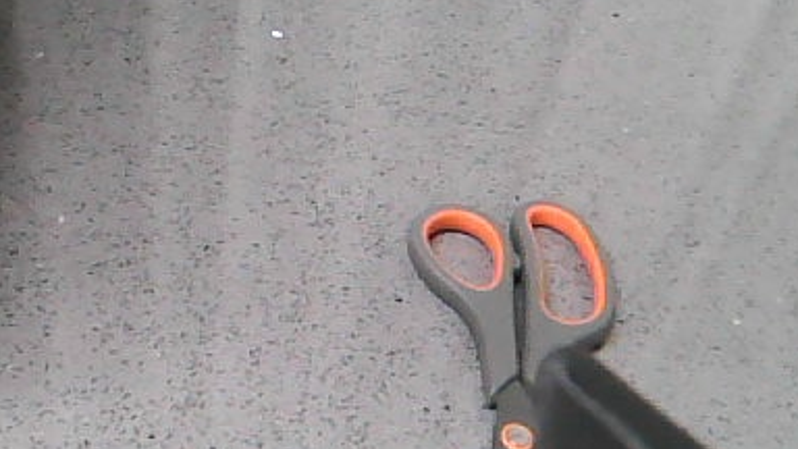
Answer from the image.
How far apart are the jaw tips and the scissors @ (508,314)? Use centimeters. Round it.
27 cm

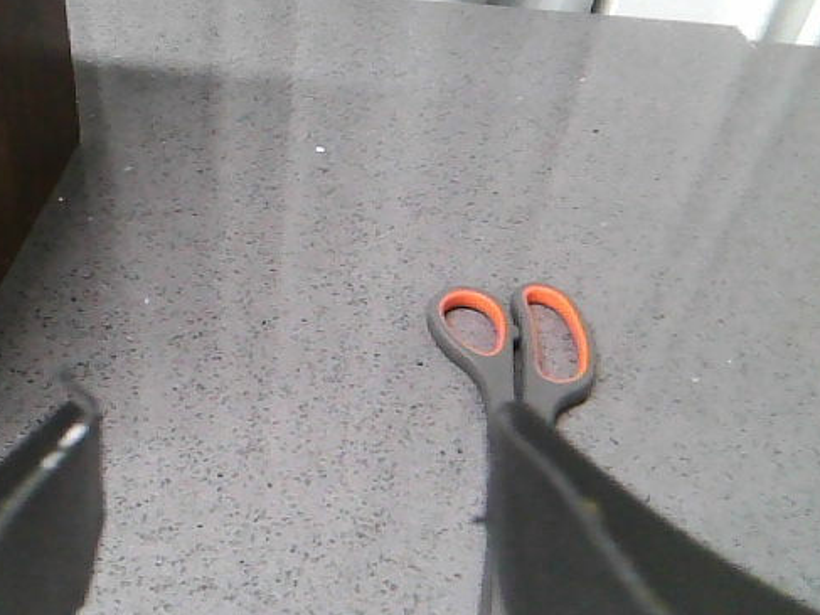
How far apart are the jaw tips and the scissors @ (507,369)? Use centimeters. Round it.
27 cm

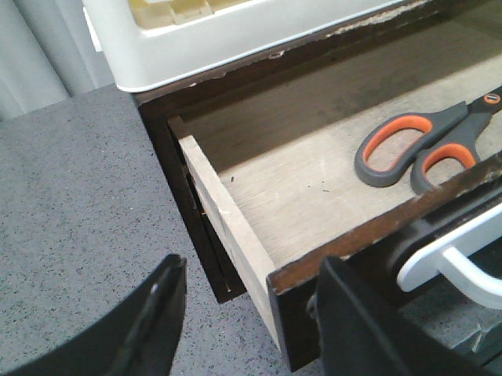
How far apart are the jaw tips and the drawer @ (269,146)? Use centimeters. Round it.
18 cm

